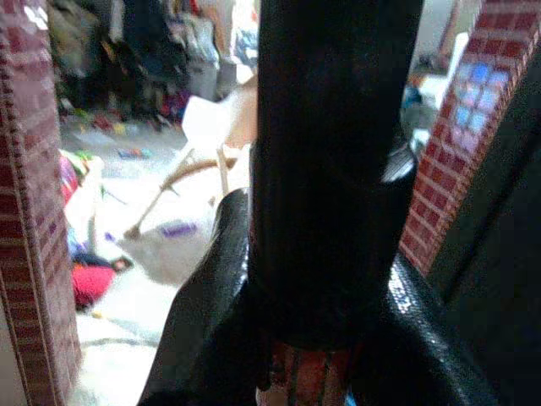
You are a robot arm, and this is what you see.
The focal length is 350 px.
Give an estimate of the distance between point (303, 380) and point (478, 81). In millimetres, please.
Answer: 883 mm
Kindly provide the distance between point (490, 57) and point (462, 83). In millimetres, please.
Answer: 76 mm
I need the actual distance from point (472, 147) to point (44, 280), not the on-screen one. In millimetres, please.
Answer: 915 mm
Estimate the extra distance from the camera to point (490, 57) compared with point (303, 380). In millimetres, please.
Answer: 678 mm
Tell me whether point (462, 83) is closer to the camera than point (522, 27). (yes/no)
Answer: no
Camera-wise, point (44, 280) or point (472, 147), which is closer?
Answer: point (44, 280)
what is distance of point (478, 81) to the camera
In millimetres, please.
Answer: 768 mm
